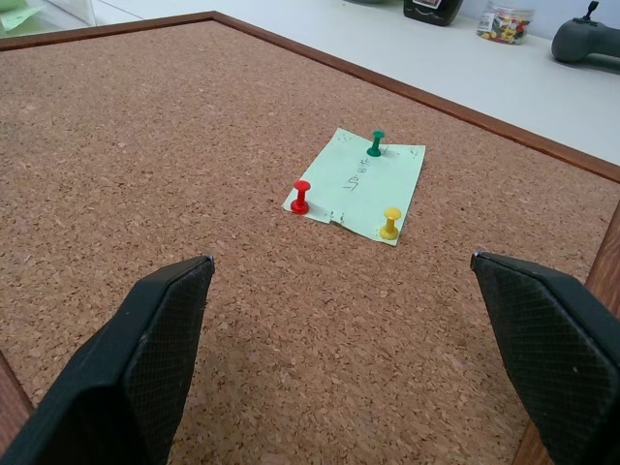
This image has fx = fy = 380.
> Need depth of the green note at (x=360, y=184) from the camera. Answer in inches. Tell me briefly.
The camera is 7.1 inches from the green note at (x=360, y=184).
> Camera distance of pixel (x=240, y=164) (inches)? Tell me briefly.
Pixel (x=240, y=164) sits about 7.3 inches away.
> Say the depth of pixel (x=344, y=270). Answer in inches. Tell me briefly.
That's 5.5 inches.
> Now determine: pixel (x=164, y=136) or pixel (x=114, y=17), which is farther from the camera? Tell me briefly.
Pixel (x=114, y=17), I'd say.
